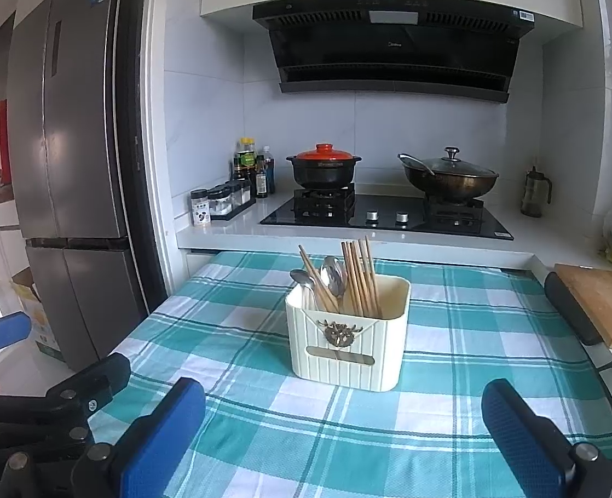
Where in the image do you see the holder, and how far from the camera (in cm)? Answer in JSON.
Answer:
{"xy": [348, 333], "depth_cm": 41.7}

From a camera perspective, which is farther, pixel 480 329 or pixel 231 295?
pixel 231 295

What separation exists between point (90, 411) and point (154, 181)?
893mm

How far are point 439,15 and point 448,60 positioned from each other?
22.2 cm

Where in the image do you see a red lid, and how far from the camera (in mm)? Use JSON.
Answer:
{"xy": [324, 153], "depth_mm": 1089}

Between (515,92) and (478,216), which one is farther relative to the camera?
(515,92)

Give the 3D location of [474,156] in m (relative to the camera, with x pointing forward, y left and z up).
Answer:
(1.214, -0.675, 0.393)

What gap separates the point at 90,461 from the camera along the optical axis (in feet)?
0.212

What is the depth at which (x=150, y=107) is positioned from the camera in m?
0.810

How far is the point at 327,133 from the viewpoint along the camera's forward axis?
1349 mm

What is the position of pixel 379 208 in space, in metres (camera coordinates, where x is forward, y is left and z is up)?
(1.142, -0.252, 0.142)

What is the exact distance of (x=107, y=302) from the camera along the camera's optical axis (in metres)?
1.128

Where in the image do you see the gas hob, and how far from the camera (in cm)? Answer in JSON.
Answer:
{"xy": [386, 216], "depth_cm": 104.7}

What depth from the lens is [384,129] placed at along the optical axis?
4.216 ft

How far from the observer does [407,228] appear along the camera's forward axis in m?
0.934

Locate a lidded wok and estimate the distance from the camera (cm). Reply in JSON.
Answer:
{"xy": [450, 174], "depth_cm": 90.8}

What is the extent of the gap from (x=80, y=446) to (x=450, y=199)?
1.054 meters

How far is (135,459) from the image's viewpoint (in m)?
0.069

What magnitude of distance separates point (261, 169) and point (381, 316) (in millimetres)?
1017

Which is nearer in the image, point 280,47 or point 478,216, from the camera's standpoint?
point 478,216

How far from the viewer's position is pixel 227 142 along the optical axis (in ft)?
4.208
